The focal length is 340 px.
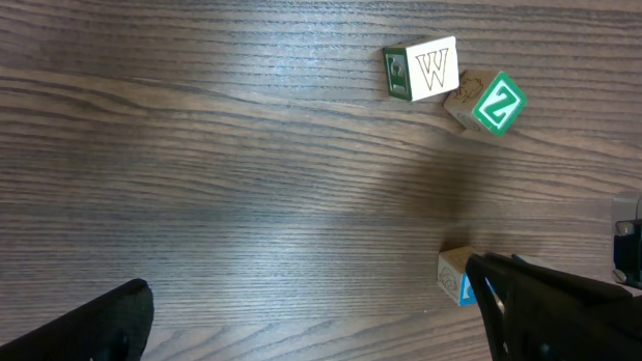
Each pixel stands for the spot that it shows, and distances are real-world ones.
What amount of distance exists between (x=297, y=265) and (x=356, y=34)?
155 millimetres

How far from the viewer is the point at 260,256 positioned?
228 millimetres

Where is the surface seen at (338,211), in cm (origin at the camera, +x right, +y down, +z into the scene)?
(1.2, 2.1, 23.2)

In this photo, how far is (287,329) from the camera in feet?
0.834

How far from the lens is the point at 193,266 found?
0.218 m

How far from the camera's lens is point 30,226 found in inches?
7.27

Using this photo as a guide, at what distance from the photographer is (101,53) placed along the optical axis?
167mm

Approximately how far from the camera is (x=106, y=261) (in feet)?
0.662

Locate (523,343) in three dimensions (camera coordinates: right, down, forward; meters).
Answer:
(0.051, 0.041, 0.084)

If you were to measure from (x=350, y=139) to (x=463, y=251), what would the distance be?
5.48 inches

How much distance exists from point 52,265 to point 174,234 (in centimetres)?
6.9

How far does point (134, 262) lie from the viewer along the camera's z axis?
8.14 inches

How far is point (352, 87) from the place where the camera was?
207 millimetres

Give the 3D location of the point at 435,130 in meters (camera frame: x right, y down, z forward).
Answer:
(0.079, -0.035, 0.231)

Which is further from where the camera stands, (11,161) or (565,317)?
(11,161)

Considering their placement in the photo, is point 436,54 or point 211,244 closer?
point 436,54

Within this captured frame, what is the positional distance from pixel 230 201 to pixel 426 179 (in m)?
0.137

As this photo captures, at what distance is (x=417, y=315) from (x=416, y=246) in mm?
70

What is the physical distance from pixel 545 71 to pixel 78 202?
0.315 metres

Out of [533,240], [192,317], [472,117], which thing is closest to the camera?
[472,117]

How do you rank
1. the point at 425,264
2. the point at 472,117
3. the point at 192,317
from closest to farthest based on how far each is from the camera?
1. the point at 472,117
2. the point at 192,317
3. the point at 425,264

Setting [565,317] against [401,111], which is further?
[401,111]

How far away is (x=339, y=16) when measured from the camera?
0.627 ft
